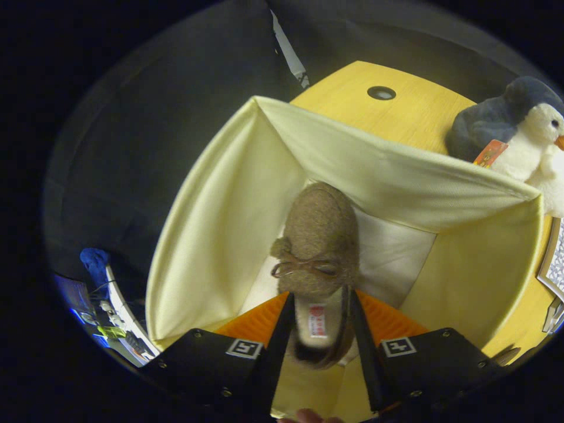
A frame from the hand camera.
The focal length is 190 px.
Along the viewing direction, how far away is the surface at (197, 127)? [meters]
around 0.581 meters

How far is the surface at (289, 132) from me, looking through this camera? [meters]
around 0.137 meters

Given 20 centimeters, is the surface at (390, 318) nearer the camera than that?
yes

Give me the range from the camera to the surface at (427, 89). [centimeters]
around 24.4 centimeters

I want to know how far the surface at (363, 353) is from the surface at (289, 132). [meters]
around 0.168 meters

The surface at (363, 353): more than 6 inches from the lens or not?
no

